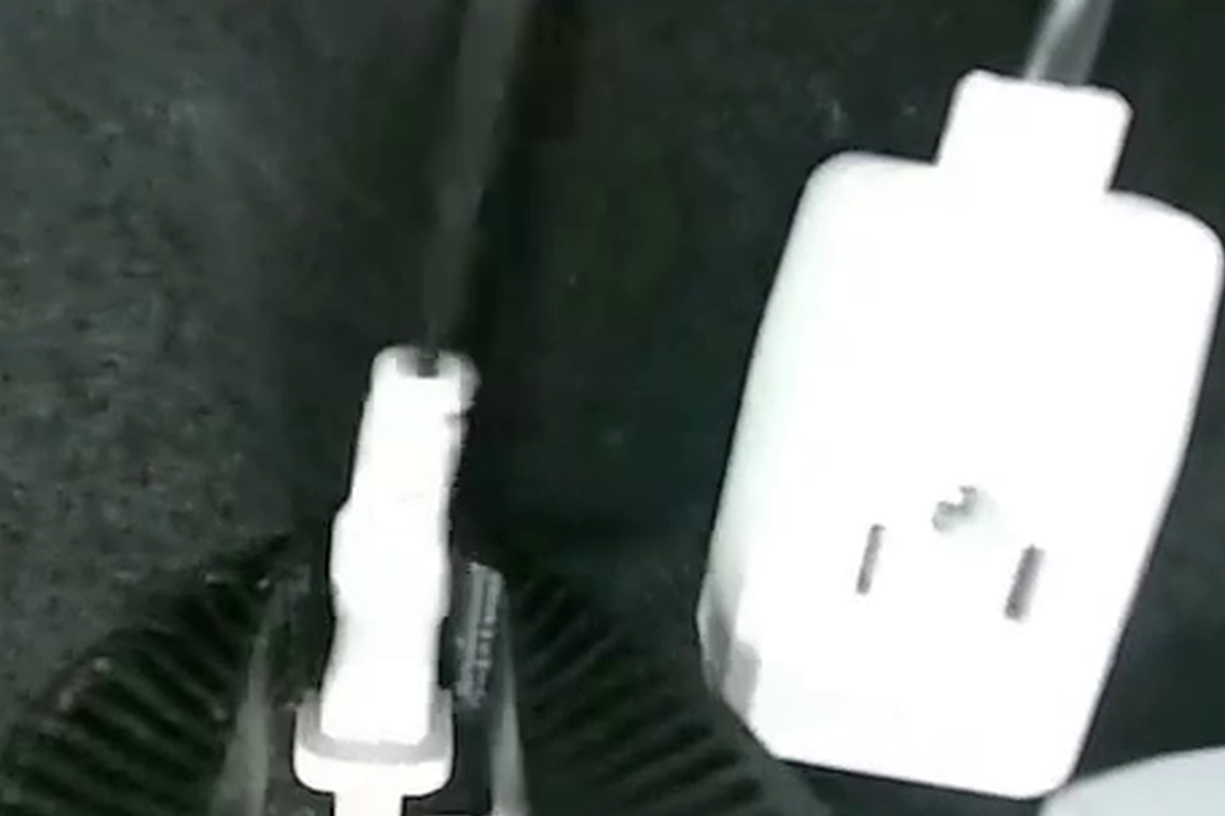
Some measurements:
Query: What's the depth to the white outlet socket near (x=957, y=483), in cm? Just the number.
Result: 9.4
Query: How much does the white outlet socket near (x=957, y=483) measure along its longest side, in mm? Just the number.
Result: 57
